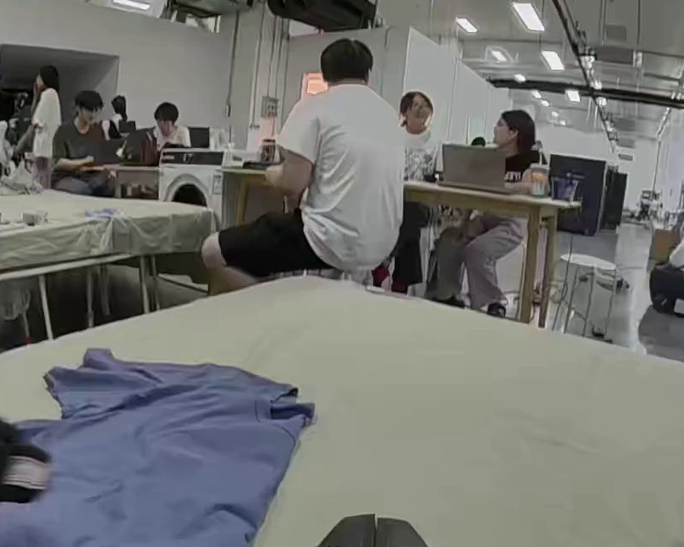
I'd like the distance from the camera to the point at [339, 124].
~1.59 meters
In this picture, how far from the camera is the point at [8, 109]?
~4.96 meters
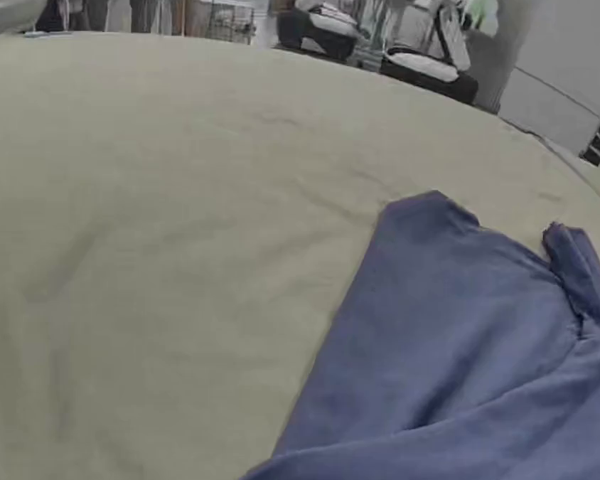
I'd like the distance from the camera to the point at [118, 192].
~0.31 meters
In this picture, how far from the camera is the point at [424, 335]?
~0.24 meters
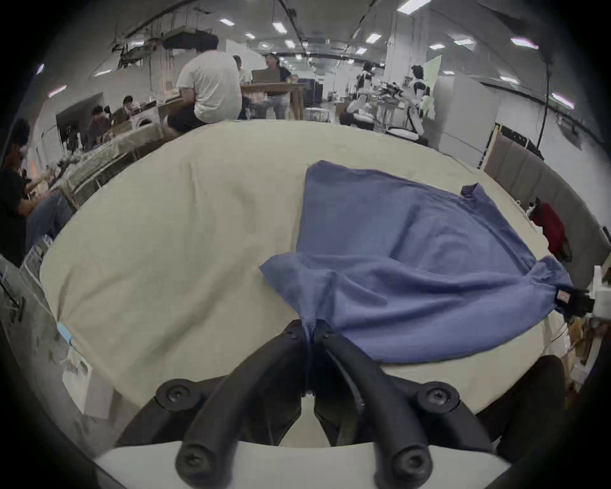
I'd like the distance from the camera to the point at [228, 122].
~0.87 meters
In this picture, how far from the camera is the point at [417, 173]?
~0.44 meters
